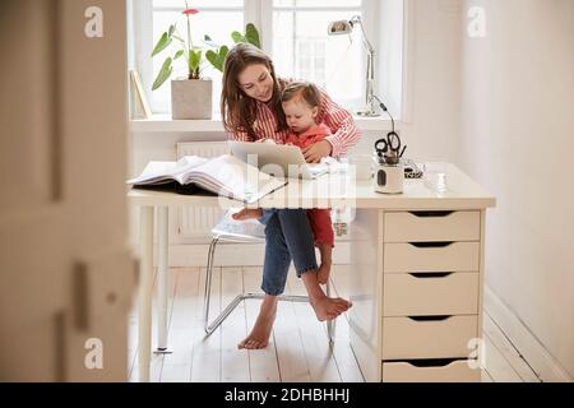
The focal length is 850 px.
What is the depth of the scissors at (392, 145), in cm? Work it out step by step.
Opposite edges: (374, 145), (406, 145)
True size parallel to the image plane ≈ 8.4 cm
Size in the image = 406 − 374 = 32 px
Distance from the camera = focal length × true size ÷ size in the image = 850 × 8.4 ÷ 32 = 223.1 cm
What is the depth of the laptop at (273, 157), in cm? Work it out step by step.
Opposite edges: (228, 142), (326, 172)
True size parallel to the image plane ≈ 28.2 cm
Size in the image = √((326 − 228)² + (172 − 142)²) = 102 px
Distance from the camera = focal length × true size ÷ size in the image = 850 × 28.2 ÷ 102 = 235.0 cm
